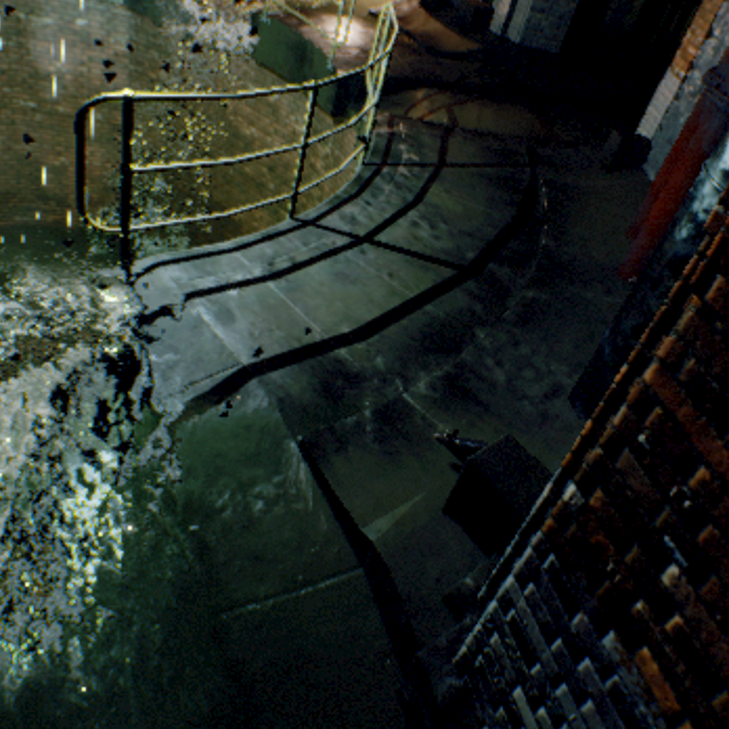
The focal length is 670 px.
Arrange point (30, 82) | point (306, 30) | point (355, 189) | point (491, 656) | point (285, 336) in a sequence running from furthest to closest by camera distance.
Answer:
point (30, 82) → point (306, 30) → point (355, 189) → point (285, 336) → point (491, 656)

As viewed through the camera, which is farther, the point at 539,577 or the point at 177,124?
the point at 177,124

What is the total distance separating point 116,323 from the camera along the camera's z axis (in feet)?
15.3

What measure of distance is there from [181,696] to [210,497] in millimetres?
967

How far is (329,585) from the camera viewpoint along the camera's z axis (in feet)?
11.8

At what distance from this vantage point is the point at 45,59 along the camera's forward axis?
10.9m

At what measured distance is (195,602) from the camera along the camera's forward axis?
11.8 ft

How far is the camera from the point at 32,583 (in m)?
3.53

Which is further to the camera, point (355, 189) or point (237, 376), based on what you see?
point (355, 189)

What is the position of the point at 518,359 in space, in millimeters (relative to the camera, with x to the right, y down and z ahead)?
(1184, -43, 4980)

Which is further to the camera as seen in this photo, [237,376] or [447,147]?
[447,147]

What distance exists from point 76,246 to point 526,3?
362 inches

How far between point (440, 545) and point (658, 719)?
1.70 metres

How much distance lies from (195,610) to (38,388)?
1.85 m

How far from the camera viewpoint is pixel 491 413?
446 cm

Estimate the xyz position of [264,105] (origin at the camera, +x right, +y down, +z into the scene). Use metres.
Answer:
(-1.50, -4.07, 10.63)

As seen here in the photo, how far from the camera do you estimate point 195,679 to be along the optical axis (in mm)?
3342

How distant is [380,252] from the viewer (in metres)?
5.82

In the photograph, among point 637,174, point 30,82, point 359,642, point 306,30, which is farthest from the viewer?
point 30,82

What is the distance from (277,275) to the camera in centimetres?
527

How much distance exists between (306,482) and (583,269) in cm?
362

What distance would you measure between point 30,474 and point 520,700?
9.17 feet

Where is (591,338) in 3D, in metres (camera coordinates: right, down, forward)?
(1.88, -0.22, 5.29)
